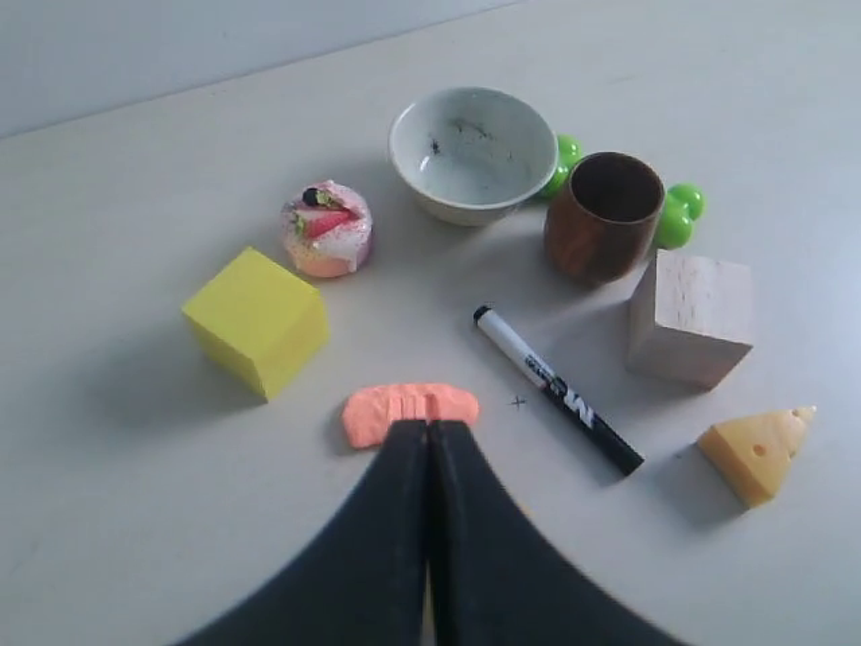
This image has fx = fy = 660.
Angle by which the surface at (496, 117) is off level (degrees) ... 68°
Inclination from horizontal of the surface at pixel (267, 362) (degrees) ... 90°
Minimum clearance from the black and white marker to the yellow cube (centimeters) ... 10 centimetres
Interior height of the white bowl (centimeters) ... 5 centimetres
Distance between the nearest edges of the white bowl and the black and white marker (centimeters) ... 6 centimetres
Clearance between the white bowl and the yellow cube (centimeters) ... 10 centimetres
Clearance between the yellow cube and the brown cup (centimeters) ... 16 centimetres
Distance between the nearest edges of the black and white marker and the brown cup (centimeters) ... 6 centimetres
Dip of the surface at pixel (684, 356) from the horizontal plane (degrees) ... 90°
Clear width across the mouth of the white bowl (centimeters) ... 12 centimetres
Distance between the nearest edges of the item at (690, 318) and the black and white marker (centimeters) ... 4 centimetres
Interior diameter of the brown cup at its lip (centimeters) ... 6 centimetres
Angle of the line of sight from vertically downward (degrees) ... 31°
